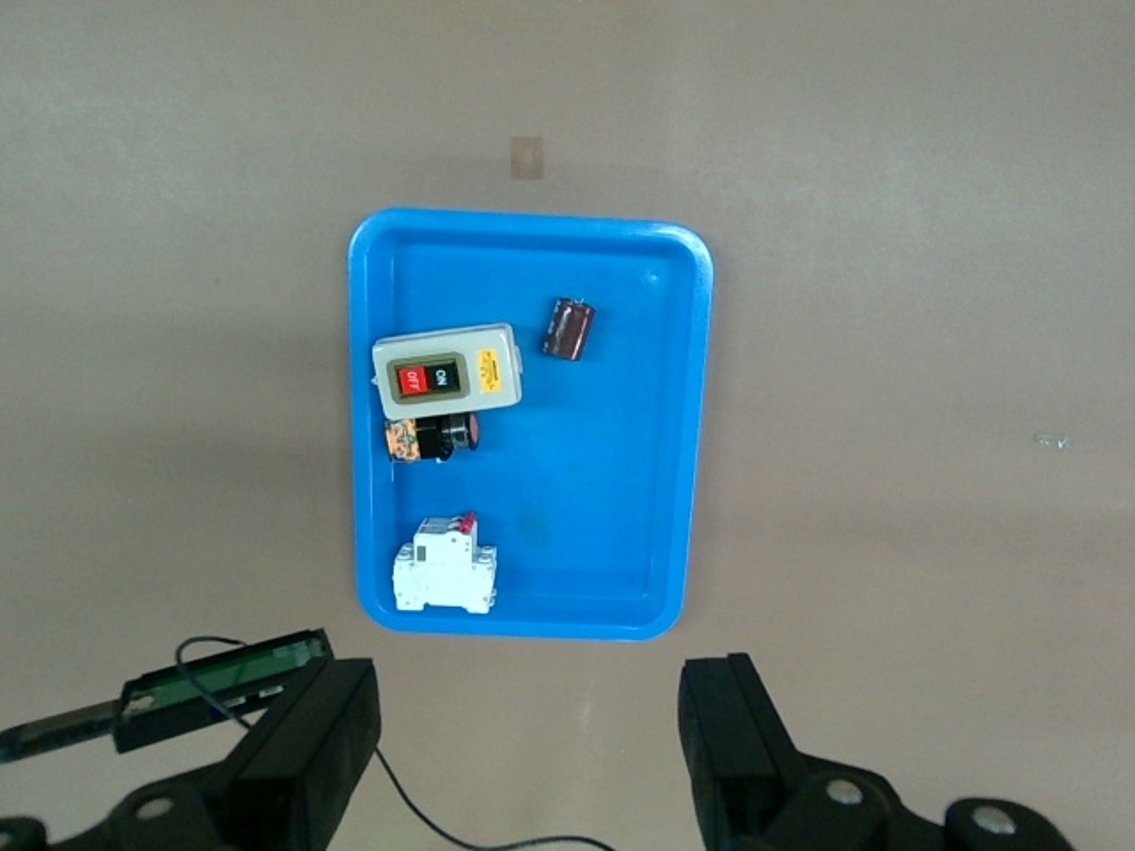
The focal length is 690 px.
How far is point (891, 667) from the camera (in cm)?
61.1
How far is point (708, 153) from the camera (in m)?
0.502
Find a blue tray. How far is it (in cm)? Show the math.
Pixel: (577, 483)
Edges: (515, 636), (533, 216)
Size in pixels = sqrt((533 - 515)^2 + (636 - 216)^2) = 420 px
Actual size: about 33.2 cm
Distance = focal length * actual size / size in pixels = 690 * 33.2 / 420 = 54.5 cm
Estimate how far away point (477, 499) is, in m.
0.567
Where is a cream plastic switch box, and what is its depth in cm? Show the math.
Pixel: (454, 371)
Edges: (375, 381), (521, 362)
Size in pixels = sqrt((521 - 375)^2 + (381 - 362)^2) = 147 px
Actual size: about 10.4 cm
Distance = focal length * actual size / size in pixels = 690 * 10.4 / 147 = 48.8 cm
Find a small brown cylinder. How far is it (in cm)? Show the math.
Pixel: (570, 327)
Edges: (559, 357), (578, 301)
Size in pixels = sqrt((578 - 559)^2 + (357 - 301)^2) = 59 px
Actual size: about 4.3 cm
Distance = focal length * actual size / size in pixels = 690 * 4.3 / 59 = 50.3 cm
